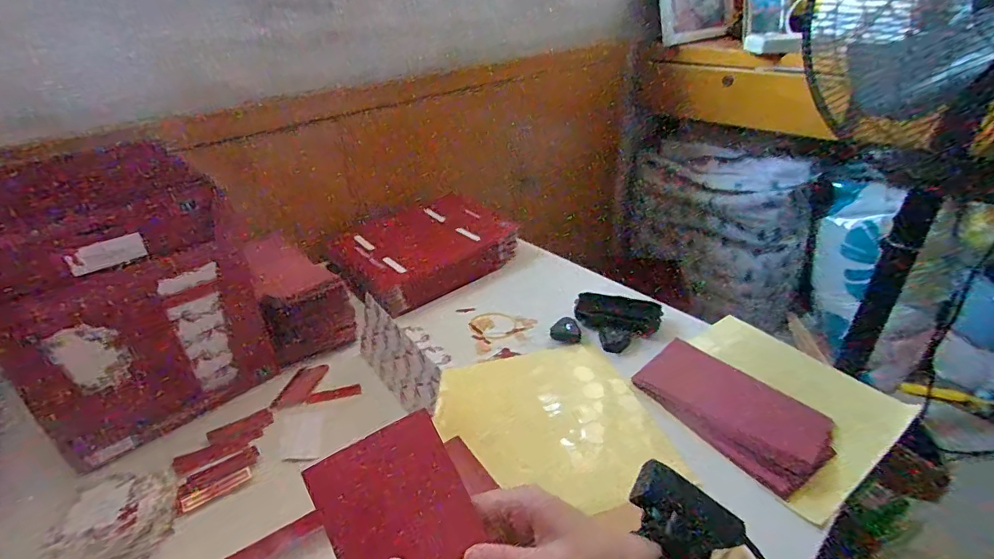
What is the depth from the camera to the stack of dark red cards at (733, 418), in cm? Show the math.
Edge pixels: (658, 352), (820, 469)
Actual size across the line of sight ≈ 21.4 cm
Apparent size = sqrt((820 - 658)^2 + (469 - 352)^2) = 200 px
Focal length ≈ 490 px
Distance = focal length * actual size / apparent size = 490 * 21.4 / 200 = 52.4 cm
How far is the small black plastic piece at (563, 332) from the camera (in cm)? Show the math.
Edge pixels: (549, 331), (581, 331)
Actual size across the line of sight ≈ 4.2 cm
Apparent size = 581 - 549 = 32 px
Distance = focal length * actual size / apparent size = 490 * 4.2 / 32 = 64.3 cm
